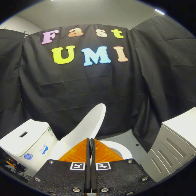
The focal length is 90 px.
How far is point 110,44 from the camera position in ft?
3.772

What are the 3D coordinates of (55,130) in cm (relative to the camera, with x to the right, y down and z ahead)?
(-60.4, 52.2, 108.4)

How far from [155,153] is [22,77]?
5.487ft

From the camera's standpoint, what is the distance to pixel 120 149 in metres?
0.395

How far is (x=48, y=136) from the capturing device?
16.83 inches

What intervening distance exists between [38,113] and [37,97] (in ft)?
0.813

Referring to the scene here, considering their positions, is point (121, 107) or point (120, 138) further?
point (121, 107)

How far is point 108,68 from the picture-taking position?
1168 mm

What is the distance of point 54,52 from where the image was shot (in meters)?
0.986

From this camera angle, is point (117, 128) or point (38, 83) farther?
point (117, 128)

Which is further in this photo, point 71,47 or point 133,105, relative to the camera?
point 133,105

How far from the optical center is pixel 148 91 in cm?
109.3

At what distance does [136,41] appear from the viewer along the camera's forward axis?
110.6 centimetres

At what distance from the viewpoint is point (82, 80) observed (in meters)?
1.111

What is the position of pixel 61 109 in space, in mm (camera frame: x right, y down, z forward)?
(-472, 175, 1084)

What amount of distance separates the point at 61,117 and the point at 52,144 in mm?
692

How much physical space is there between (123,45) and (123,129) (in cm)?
156.9
